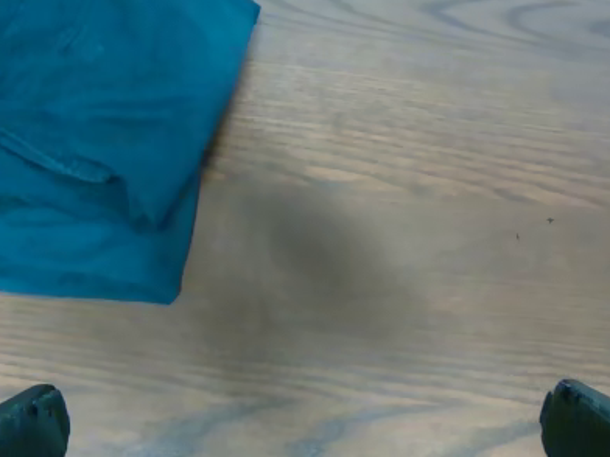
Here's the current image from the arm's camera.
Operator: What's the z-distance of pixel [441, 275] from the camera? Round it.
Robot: 16 inches
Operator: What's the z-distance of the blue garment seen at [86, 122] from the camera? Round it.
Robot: 15 inches
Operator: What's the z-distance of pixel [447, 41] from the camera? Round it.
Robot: 21 inches
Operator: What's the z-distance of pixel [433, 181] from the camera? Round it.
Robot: 18 inches
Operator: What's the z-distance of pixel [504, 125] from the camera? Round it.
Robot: 19 inches
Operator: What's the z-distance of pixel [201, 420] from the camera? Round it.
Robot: 14 inches
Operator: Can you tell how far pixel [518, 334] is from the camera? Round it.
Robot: 16 inches
